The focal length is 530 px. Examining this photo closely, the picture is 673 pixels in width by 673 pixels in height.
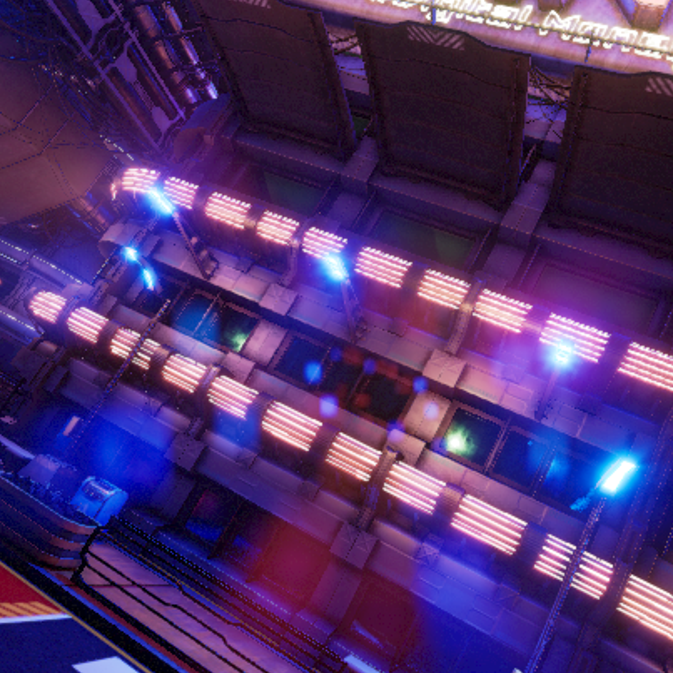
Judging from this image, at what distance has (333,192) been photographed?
16915 millimetres

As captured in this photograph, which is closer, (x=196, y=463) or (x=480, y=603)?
(x=480, y=603)

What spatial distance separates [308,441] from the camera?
40.2ft

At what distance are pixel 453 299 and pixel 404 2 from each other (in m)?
9.60

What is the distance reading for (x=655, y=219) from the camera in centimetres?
1253

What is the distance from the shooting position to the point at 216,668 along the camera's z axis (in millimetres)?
8350

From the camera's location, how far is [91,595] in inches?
349

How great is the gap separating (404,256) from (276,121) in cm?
634

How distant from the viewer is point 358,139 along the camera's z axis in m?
17.7

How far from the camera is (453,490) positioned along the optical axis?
35.6ft

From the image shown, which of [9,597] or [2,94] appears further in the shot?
[2,94]

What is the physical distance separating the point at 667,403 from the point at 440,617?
22.8 feet

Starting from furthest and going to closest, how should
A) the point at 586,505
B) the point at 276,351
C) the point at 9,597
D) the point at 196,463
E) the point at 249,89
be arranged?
1. the point at 249,89
2. the point at 276,351
3. the point at 196,463
4. the point at 586,505
5. the point at 9,597

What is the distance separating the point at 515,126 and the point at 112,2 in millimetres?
18871

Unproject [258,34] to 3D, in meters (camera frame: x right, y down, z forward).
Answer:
(-1.91, -7.60, 14.86)

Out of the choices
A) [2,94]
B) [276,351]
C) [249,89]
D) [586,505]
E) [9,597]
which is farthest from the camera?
[2,94]

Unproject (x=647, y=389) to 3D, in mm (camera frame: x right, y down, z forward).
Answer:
(6941, 1218, 11294)

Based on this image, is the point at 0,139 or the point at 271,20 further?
the point at 0,139

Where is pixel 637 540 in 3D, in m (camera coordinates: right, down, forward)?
(6.17, 4.19, 10.06)

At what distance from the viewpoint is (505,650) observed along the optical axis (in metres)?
10.4

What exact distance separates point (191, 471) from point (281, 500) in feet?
8.24

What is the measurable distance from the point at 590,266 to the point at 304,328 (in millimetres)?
7724

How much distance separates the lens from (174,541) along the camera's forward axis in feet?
42.1
